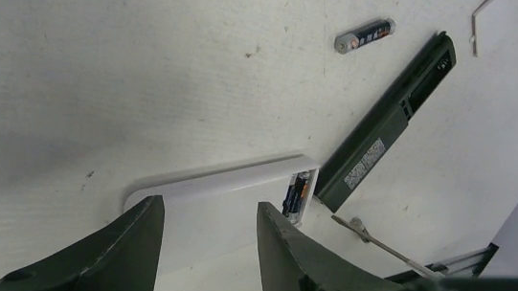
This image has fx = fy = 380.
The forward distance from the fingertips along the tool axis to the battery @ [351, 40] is 11 cm.
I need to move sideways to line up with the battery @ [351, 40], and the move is 8 cm right.
